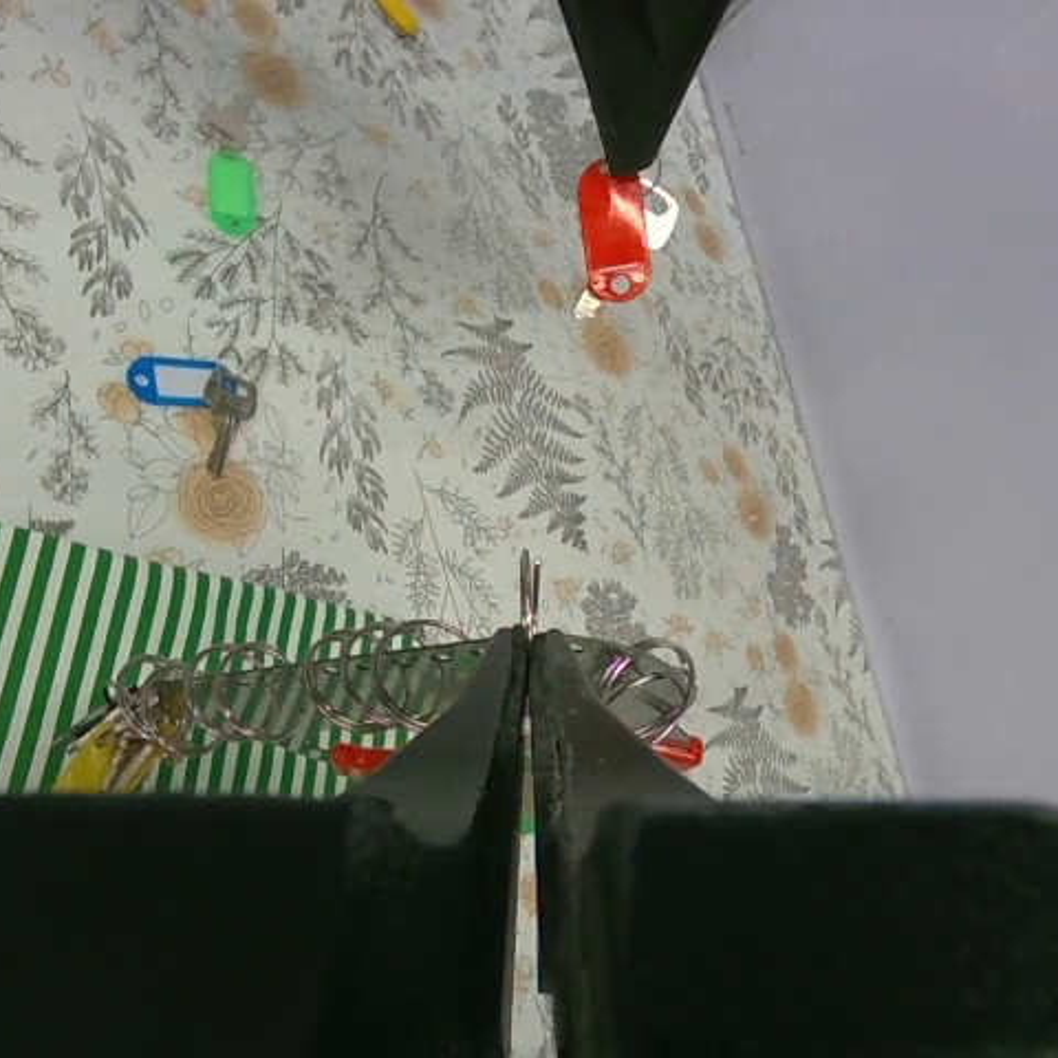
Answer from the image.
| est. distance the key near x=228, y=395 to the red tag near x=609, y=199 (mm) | 202 |
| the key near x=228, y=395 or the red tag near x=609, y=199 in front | red tag |
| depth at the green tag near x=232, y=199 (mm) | 431 |
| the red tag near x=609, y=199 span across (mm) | 22 |
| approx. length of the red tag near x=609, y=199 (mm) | 43 |
